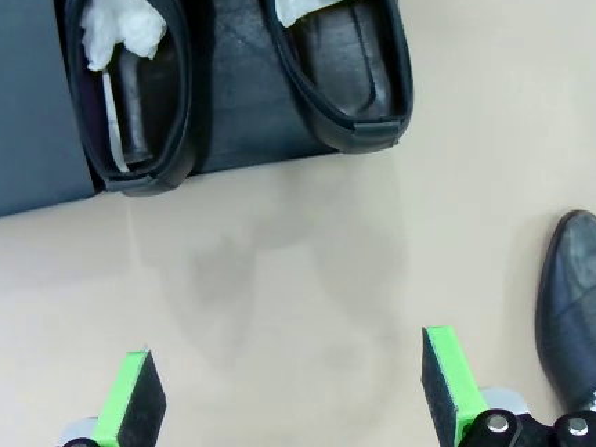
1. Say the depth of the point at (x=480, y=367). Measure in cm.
It's 41.2 centimeters away.
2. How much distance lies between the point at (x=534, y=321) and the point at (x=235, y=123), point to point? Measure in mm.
Somewhere around 307 millimeters.
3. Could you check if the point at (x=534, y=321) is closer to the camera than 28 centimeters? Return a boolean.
False
